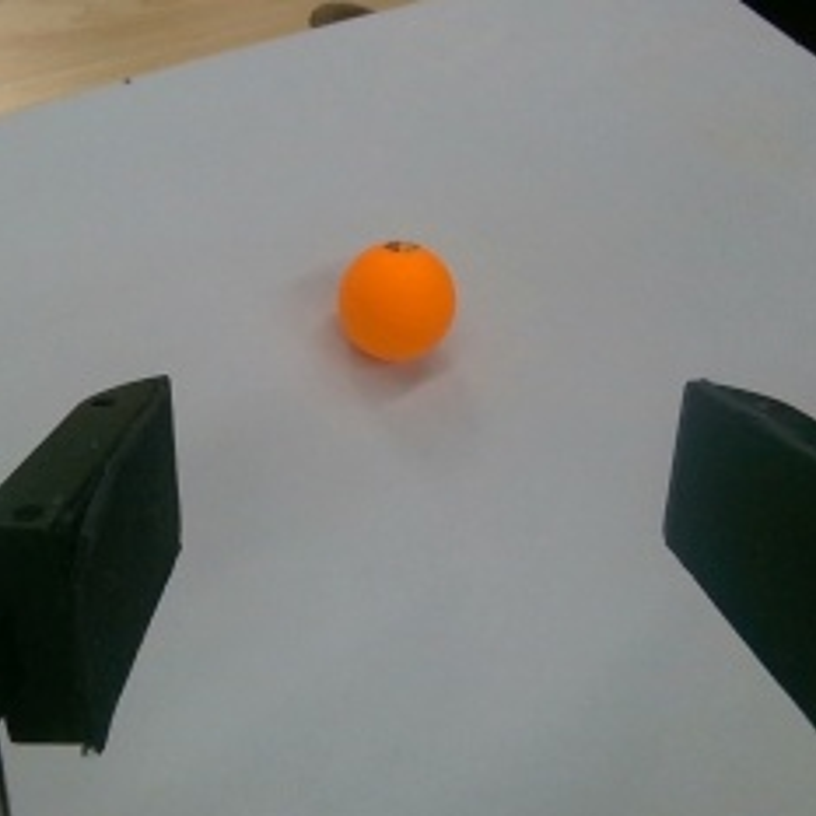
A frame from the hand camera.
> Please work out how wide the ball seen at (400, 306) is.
4.0 centimeters
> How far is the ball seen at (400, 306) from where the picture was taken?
24.7 centimeters
